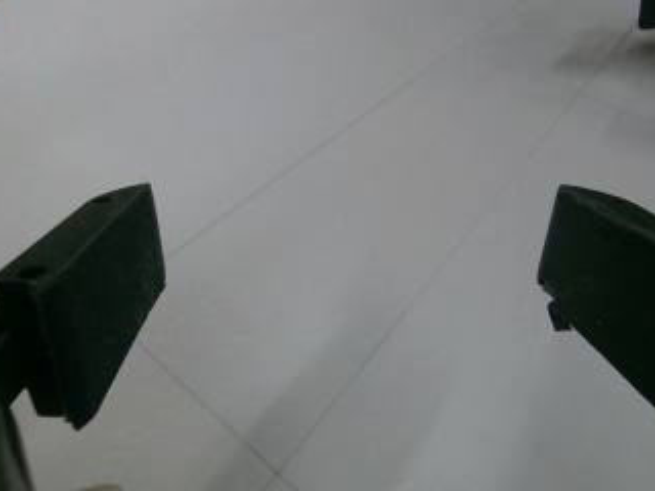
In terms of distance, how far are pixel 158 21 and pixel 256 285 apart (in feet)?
0.852

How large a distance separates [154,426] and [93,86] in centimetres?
21.5

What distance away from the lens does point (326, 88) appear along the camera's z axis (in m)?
0.279

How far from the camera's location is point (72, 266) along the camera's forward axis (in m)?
0.066

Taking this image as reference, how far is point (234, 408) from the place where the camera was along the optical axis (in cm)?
13.9

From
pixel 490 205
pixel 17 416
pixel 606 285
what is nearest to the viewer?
pixel 606 285

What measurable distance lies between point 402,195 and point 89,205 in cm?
15.7

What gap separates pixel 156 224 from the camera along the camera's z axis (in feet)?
0.305

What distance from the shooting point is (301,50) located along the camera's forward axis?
31.3 centimetres

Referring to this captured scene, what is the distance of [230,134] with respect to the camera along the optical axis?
0.782ft

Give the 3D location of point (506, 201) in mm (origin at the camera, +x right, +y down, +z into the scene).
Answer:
(89, -22, 220)

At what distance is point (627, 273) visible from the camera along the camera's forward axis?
0.075m

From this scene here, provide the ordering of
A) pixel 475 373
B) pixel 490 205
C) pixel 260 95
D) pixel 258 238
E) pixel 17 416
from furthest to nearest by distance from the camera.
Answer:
pixel 260 95, pixel 490 205, pixel 258 238, pixel 475 373, pixel 17 416

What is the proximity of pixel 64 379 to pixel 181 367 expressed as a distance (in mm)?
84

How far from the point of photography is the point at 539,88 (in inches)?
11.98

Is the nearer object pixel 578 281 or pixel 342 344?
pixel 578 281

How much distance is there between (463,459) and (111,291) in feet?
0.374

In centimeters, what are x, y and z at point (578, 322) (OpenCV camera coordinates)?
(4.8, 1.5, 8.5)

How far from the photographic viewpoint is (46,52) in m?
0.285

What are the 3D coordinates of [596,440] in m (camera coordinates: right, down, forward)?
(0.087, 0.063, 0.143)

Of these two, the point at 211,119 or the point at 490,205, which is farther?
the point at 211,119

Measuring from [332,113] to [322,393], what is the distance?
0.565ft

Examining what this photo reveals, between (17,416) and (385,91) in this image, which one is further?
(385,91)
